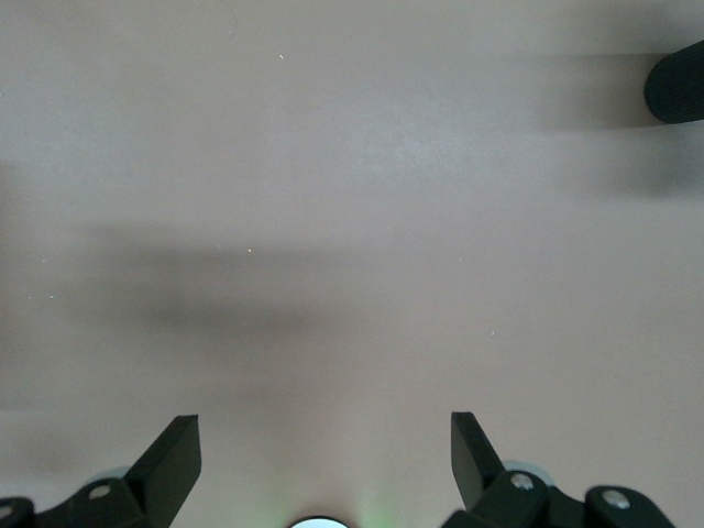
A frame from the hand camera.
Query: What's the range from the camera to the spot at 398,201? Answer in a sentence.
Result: The spot at 398,201 sits about 62.6 cm away.
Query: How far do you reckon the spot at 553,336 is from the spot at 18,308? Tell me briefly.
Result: Looks like 83.0 cm.
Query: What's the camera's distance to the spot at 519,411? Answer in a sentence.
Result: I'd say 68.8 cm.
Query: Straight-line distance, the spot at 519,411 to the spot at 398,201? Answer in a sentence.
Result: It comes to 39.4 cm.
